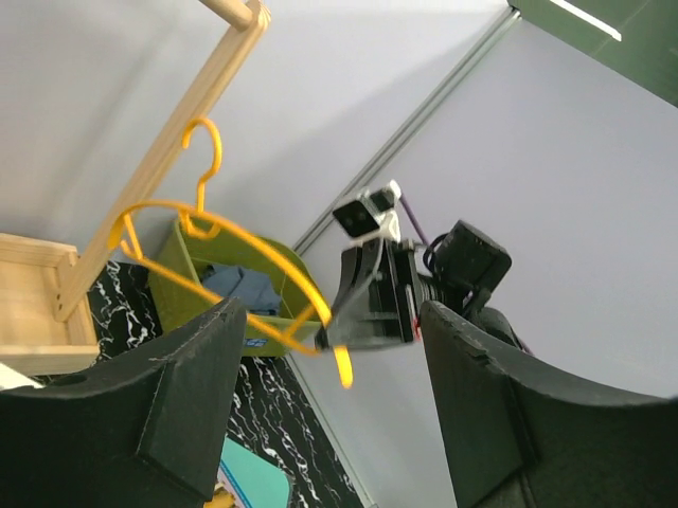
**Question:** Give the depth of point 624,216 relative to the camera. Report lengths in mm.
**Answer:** Estimated at 759 mm.

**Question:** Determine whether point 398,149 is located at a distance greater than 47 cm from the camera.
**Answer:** Yep

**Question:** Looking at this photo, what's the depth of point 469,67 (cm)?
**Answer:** Depth: 96.9 cm.

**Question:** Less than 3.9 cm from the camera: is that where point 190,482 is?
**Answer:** Nope

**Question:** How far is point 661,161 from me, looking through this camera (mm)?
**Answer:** Close to 740 mm.

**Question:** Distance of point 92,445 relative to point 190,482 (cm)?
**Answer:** approx 4.6 cm

